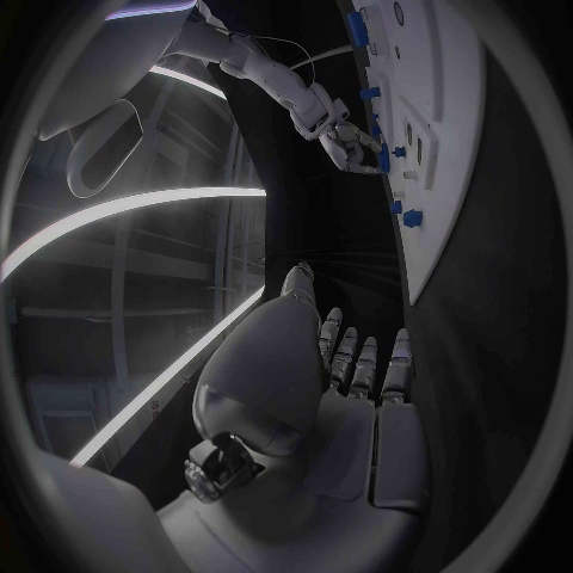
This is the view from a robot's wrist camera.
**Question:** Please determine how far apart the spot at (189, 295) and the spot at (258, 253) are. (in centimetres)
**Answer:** 140.7

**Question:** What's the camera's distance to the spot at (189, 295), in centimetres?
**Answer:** 201.4

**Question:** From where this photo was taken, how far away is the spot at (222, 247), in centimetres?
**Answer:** 235.6

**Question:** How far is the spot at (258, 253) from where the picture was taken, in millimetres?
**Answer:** 3007

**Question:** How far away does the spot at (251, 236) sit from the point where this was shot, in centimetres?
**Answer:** 284.8

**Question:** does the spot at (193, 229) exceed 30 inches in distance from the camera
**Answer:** yes

